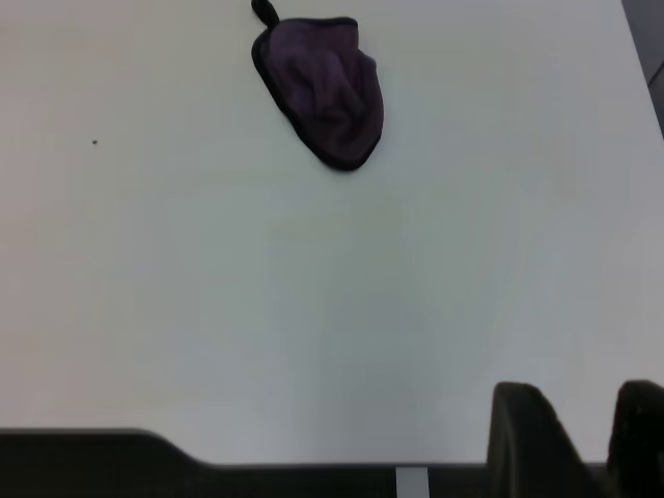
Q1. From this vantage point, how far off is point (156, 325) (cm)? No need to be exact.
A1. About 48 centimeters

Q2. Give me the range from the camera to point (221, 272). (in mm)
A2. About 507 millimeters

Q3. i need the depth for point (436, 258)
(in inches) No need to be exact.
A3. About 21 inches

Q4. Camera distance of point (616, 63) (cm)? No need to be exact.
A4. About 63 centimeters

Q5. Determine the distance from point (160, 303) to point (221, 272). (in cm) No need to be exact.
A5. About 5 centimeters

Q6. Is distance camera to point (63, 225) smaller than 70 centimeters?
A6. Yes

